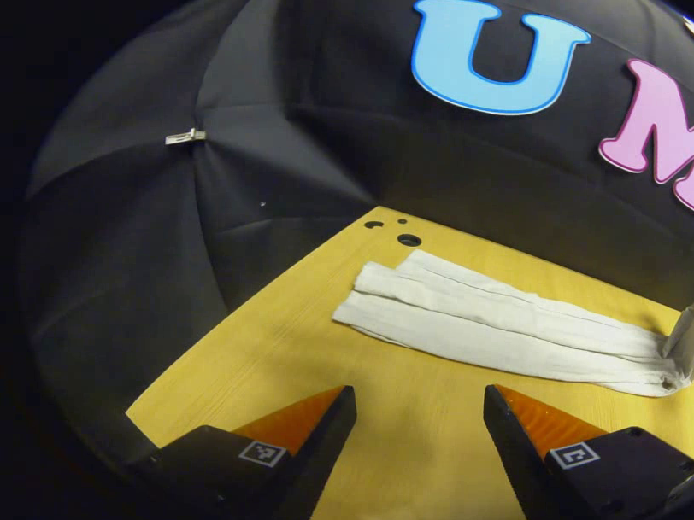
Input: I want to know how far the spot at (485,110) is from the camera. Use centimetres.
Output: 38.2cm
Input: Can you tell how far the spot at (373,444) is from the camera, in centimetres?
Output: 21.2cm
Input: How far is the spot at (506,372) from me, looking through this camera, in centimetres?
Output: 28.0cm
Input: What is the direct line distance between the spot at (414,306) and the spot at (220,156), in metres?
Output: 0.561m
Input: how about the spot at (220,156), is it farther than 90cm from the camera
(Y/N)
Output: N
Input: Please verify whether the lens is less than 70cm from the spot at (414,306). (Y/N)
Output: Y
